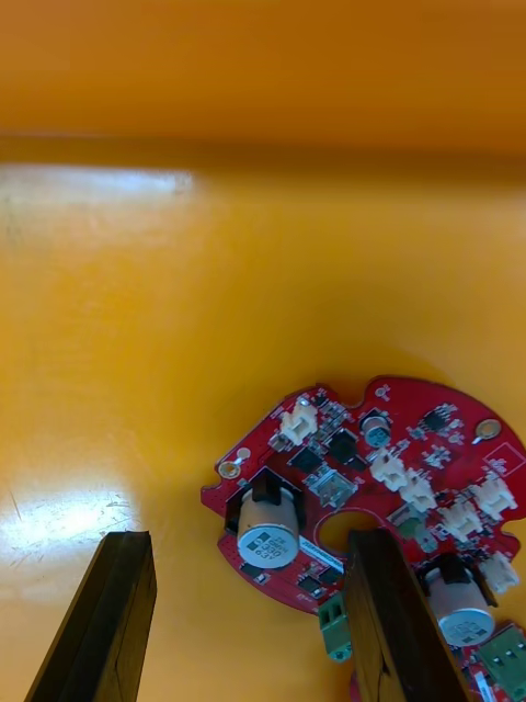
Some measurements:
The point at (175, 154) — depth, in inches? About 4 in from the camera.
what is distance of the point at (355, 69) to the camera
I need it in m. I'd estimate 0.10 m.
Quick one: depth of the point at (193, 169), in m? Close to 0.10 m.
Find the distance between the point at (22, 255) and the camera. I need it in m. Roughly 0.11 m from the viewpoint.
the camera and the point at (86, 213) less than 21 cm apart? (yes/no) Yes.
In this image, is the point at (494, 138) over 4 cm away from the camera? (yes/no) Yes.
